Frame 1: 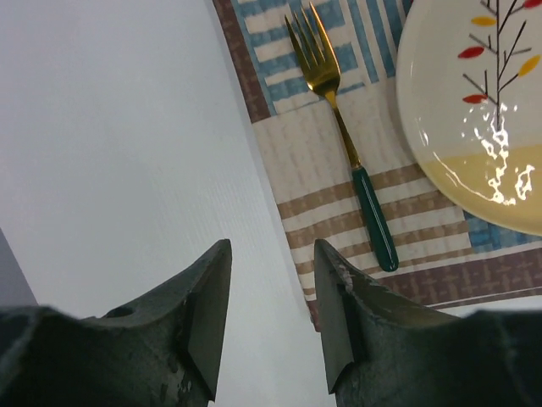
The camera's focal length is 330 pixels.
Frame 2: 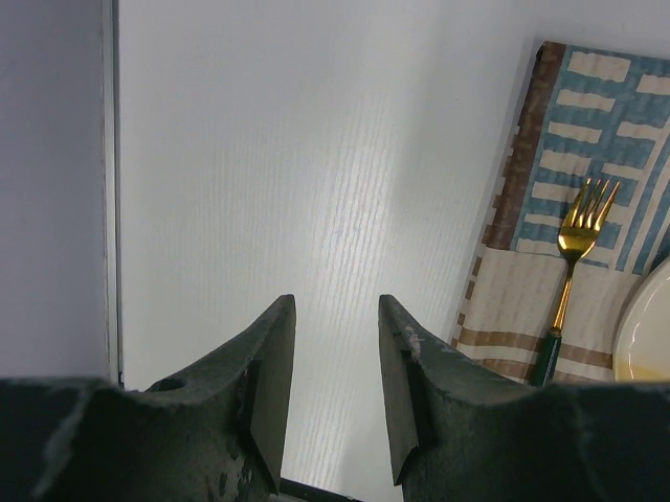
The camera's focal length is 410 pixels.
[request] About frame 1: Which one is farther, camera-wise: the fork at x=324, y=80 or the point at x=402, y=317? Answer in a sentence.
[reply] In terms of distance to the camera, between the fork at x=324, y=80 and the point at x=402, y=317 the larger belongs to the fork at x=324, y=80.
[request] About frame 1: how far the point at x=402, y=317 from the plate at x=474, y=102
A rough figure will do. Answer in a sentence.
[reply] A string stretched from the point at x=402, y=317 to the plate at x=474, y=102 would measure 195 millimetres.
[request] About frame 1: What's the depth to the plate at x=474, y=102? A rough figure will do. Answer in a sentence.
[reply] The distance between the lens and the plate at x=474, y=102 is 208 millimetres.
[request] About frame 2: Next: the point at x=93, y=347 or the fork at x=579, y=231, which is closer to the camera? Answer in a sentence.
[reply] Comparing how far the point at x=93, y=347 and the fork at x=579, y=231 are from the camera, the nearer is the fork at x=579, y=231.
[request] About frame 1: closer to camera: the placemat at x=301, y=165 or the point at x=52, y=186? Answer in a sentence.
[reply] Comparing how far the placemat at x=301, y=165 and the point at x=52, y=186 are from the camera, the nearer is the placemat at x=301, y=165.
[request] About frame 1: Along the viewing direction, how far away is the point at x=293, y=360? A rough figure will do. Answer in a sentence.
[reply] From the lens, the point at x=293, y=360 is about 296 millimetres away.
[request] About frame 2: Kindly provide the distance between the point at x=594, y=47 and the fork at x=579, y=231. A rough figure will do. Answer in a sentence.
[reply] Measured point to point, the point at x=594, y=47 and the fork at x=579, y=231 are 112 millimetres apart.
